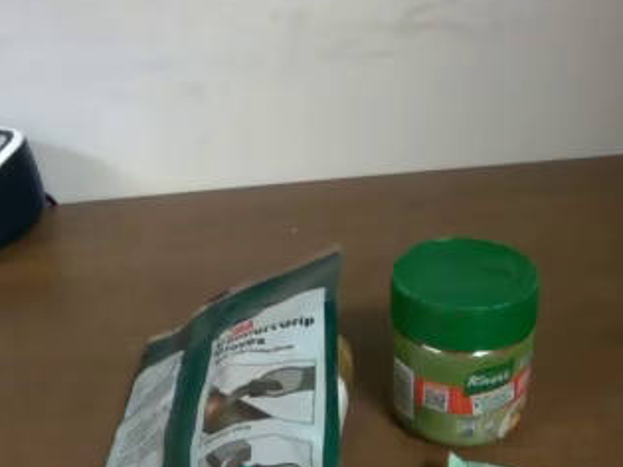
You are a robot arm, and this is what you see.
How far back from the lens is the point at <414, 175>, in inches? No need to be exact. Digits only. 25
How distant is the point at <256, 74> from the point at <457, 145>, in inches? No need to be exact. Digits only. 8
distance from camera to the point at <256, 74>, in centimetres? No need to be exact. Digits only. 58
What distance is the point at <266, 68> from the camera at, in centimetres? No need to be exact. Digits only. 58
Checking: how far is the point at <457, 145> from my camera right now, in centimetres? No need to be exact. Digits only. 62
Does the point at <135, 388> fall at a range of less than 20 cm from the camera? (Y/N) N.
